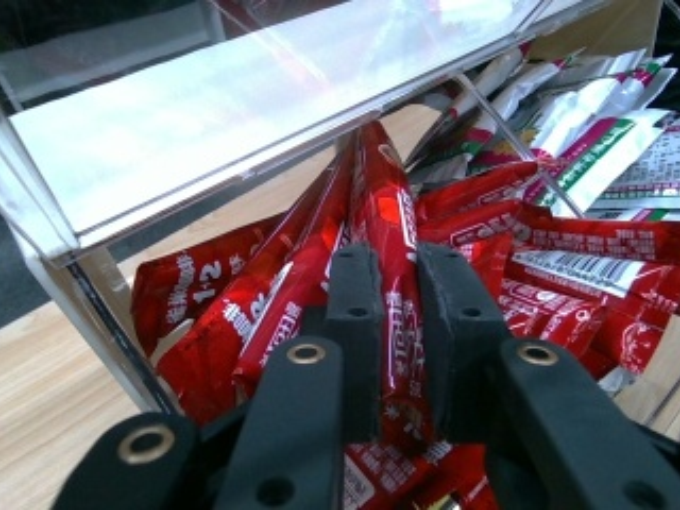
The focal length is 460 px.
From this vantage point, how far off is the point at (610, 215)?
approximately 16.7 cm
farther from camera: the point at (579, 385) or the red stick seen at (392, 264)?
the red stick seen at (392, 264)
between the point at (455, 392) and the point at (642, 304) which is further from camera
the point at (642, 304)
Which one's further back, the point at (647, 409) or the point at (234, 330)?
the point at (647, 409)
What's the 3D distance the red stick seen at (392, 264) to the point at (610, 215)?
approximately 11.5 cm
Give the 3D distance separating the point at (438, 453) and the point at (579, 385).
approximately 2.9 cm
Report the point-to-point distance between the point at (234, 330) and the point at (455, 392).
approximately 4.1 cm
